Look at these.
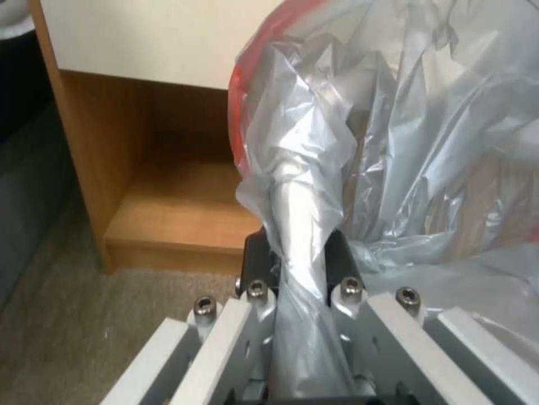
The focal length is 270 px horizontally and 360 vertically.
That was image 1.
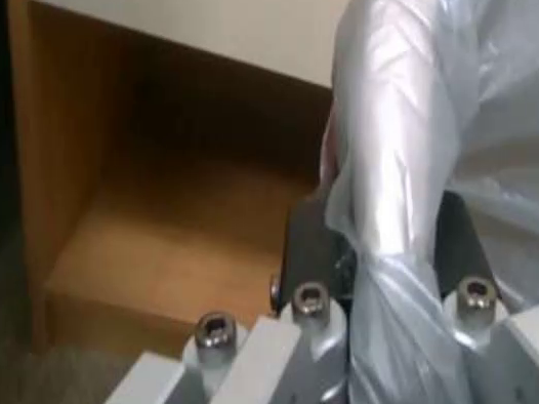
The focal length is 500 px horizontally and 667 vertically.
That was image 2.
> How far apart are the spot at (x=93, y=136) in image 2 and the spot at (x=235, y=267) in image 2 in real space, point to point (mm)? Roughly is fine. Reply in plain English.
The spot at (x=235, y=267) in image 2 lies at a distance from the spot at (x=93, y=136) in image 2 of about 176 millimetres.
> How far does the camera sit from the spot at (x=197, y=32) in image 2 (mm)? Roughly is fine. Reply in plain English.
Measured from the camera, the spot at (x=197, y=32) in image 2 is 348 millimetres away.
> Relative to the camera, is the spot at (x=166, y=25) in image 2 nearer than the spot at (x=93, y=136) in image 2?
Yes
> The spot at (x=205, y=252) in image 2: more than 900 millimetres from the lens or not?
No
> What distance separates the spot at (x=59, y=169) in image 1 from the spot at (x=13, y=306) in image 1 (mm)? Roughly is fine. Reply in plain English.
The 3D distance between the spot at (x=59, y=169) in image 1 and the spot at (x=13, y=306) in image 1 comes to 206 millimetres.
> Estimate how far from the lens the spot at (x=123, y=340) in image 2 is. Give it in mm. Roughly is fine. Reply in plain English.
The spot at (x=123, y=340) in image 2 lies at roughly 510 millimetres from the camera.
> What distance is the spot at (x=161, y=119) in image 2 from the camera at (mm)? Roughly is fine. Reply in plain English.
The spot at (x=161, y=119) in image 2 is at a depth of 657 millimetres.
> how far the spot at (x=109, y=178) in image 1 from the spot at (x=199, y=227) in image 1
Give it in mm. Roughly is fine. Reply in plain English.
The distance from the spot at (x=109, y=178) in image 1 to the spot at (x=199, y=227) in image 1 is 162 millimetres.
